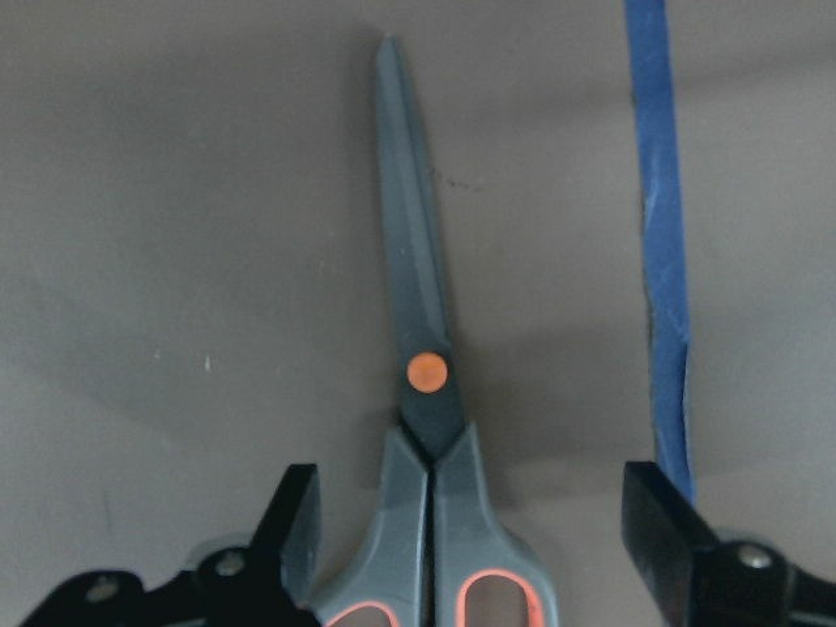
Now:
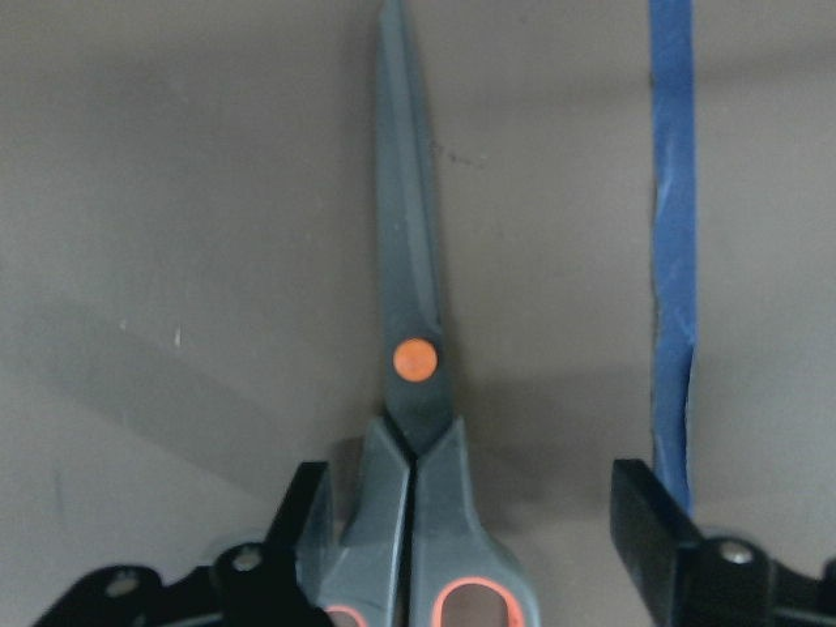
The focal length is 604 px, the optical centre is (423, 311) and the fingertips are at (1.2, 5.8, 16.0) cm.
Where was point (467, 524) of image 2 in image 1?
[484, 520]
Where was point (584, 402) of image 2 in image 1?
[587, 400]
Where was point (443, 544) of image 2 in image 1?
[462, 540]
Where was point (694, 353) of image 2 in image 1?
[688, 351]
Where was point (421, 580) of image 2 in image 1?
[444, 574]
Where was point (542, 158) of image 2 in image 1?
[535, 178]
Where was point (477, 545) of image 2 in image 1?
[494, 539]
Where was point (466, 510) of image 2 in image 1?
[483, 508]
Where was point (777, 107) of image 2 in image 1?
[755, 116]
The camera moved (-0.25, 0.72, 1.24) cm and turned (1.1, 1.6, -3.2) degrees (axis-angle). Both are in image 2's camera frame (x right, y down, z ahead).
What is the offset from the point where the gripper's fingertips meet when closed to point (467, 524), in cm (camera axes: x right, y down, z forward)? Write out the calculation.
Match in image 1: (484, 520)
Lens distortion: small
Without the rotation = (484, 520) rotated by (-1.1, -1.6, 3.2) degrees = (455, 535)
Parallax in x = 455 - 467 = -12 px
Pixels from centre = 455 - 423 = 32 px
Depth = (focal length * move right - pixels from centre * move ahead) / parallax = (604 * (-0.25) - 32 * 1.24) / (-12) = (-151 - 39.68) / (-12) = -190.68 / (-12) = 15.9 cm
Right of the camera = (x - centre x) * depth / focal length = (467 - 423) * 15.9 / 604 = 1.2 cm
Down from the camera = (y - centre y) * depth / focal length = (524 - 311) * 15.9 / 604 = 5.6 cm
Offset = (right, down, depth) - fingertips = (1.2, 5.6, 15.9) - (1.2, 5.8, 16.0) = (0.0, -0.2, -0.1) cm
Between the fingers? yes
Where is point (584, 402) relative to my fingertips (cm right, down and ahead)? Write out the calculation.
Match in image 1: (587, 400)
Lens distortion: small
Without the rotation = (587, 400) rotated by (-1.1, -1.6, 3.2) degrees = (564, 420)
Parallax in x = 564 - 584 = -20 px
Pixels from centre = 564 - 423 = 141 px
Depth = (focal length * move right - pixels from centre * move ahead) / parallax = (604 * (-0.25) - 141 * 1.24) / (-20) = (-151 - 174.84) / (-20) = -325.84 / (-20) = 16.3 cm
Right of the camera = (x - centre x) * depth / focal length = (584 - 423) * 16.3 / 604 = 4.3 cm
Down from the camera = (y - centre y) * depth / focal length = (402 - 311) * 16.3 / 604 = 2.5 cm
Offset = (right, down, depth) - fingertips = (4.3, 2.5, 16.3) - (1.2, 5.8, 16.0) = (3.1, -3.3, 0.3) cm
Between the fingers? no
